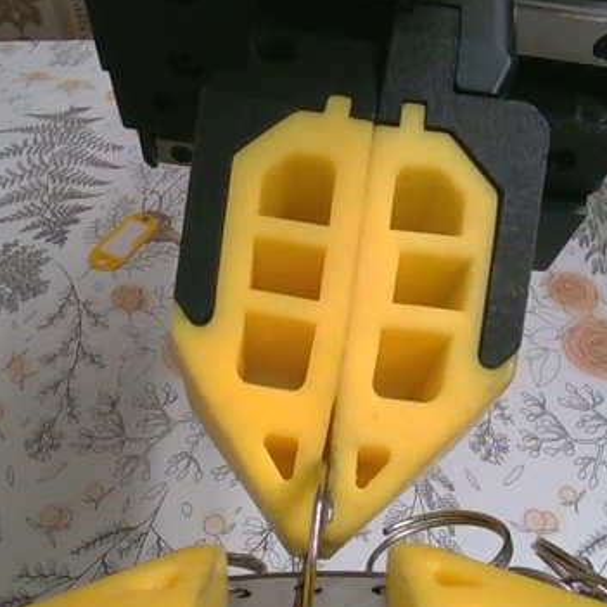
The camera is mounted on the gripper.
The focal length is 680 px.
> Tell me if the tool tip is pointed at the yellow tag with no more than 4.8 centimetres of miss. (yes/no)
no
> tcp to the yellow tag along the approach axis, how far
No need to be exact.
To be level with the yellow tag, the gripper must still advance 31 centimetres.
